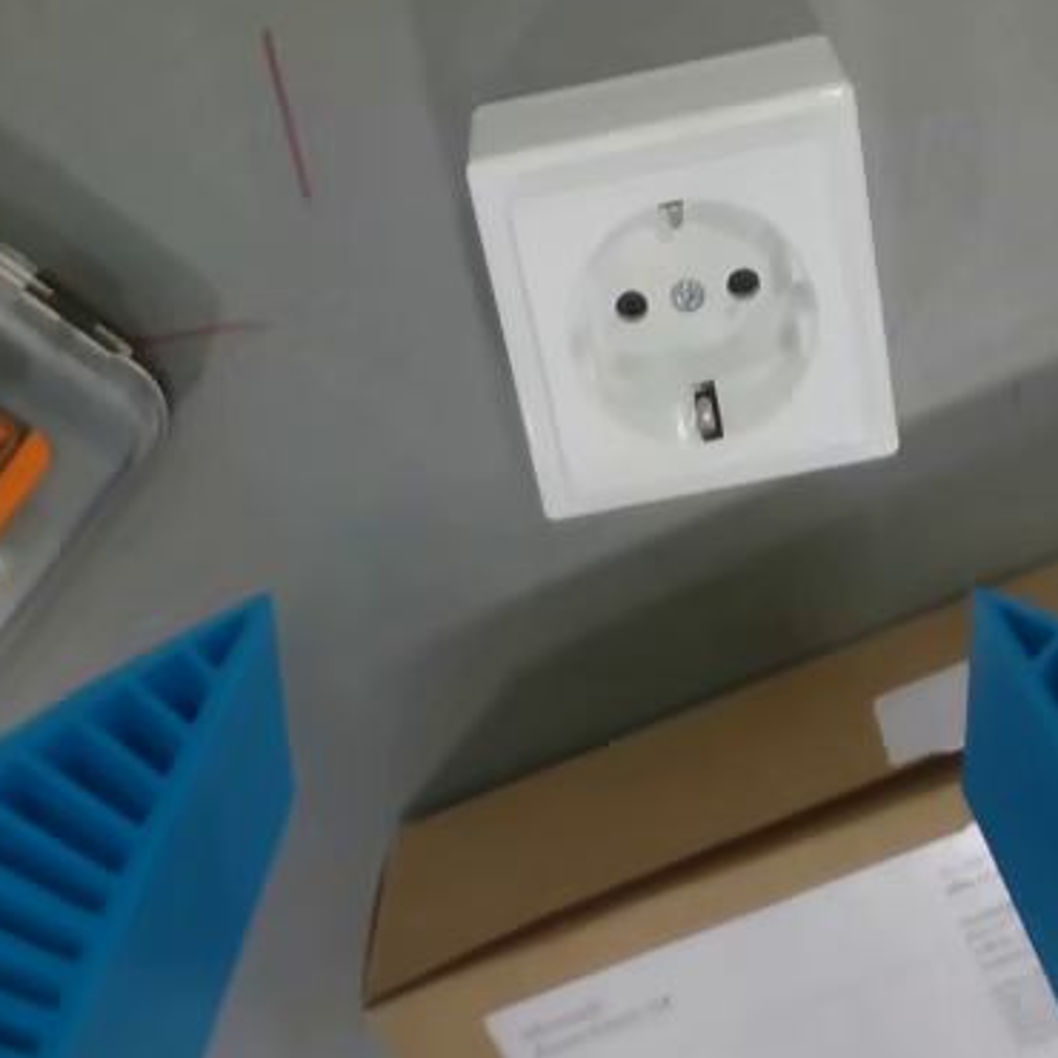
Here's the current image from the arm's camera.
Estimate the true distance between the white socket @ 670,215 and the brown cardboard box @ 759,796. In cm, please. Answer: The actual distance between the white socket @ 670,215 and the brown cardboard box @ 759,796 is close to 10.6 cm.
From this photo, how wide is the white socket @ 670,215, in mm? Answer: To grasp the white socket @ 670,215, the gripper must open about 59 mm.
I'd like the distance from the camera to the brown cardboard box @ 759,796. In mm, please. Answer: In camera coordinates, the brown cardboard box @ 759,796 has a depth of 315 mm.
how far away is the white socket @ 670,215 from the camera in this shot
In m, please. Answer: From the viewpoint of this photo, the white socket @ 670,215 is 0.273 m away.
